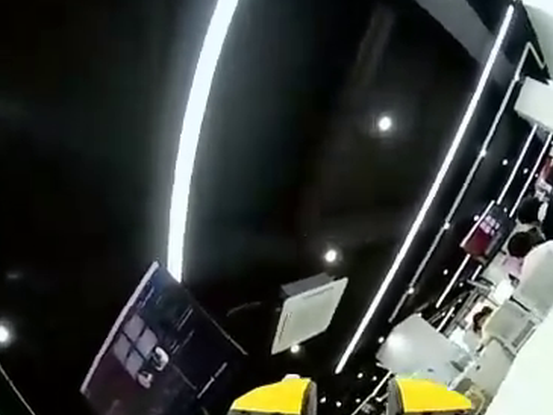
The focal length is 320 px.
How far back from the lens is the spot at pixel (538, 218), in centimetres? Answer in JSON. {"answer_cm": 185.9}
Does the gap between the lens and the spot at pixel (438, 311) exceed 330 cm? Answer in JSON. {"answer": true}
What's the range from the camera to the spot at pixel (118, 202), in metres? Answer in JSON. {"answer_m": 2.160}
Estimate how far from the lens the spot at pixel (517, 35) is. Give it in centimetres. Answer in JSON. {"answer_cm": 342.5}
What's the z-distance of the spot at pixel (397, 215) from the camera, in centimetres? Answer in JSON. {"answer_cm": 408.1}
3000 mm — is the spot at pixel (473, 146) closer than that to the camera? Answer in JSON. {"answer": false}
